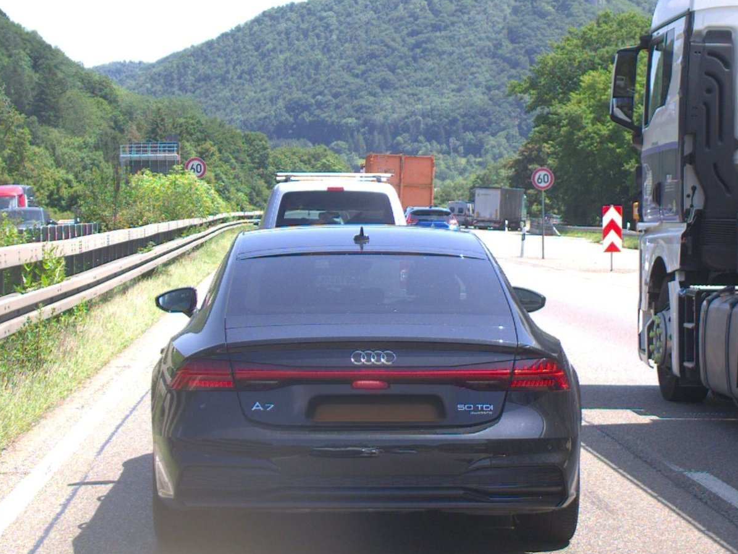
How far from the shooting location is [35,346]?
17458mm

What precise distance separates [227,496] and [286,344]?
630 millimetres

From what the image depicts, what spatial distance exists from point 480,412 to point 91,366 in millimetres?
9990

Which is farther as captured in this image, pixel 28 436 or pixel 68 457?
pixel 28 436

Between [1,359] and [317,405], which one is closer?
[317,405]

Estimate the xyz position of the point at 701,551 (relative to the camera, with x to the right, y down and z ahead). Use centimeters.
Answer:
(144, 118, 924)

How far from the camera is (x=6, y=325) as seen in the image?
16.7 metres

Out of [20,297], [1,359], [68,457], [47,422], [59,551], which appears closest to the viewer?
[59,551]

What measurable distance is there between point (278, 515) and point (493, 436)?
2.93ft

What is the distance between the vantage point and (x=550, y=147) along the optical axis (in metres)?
71.8

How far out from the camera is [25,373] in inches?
603

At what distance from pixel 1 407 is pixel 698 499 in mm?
4914

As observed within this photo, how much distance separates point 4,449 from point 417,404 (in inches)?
188

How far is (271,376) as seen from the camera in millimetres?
8303

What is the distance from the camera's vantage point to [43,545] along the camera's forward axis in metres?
9.33

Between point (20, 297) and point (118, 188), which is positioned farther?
point (118, 188)

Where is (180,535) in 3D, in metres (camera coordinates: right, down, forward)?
(-0.80, 1.08, 8.96)

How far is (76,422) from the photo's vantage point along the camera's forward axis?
1453cm

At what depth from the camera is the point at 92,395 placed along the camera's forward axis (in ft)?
54.5

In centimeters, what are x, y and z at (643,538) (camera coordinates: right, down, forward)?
(126, 119, 979)

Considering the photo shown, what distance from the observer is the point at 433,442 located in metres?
8.30

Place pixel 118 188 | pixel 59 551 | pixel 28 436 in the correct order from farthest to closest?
pixel 118 188 → pixel 28 436 → pixel 59 551

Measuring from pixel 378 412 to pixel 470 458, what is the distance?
408mm
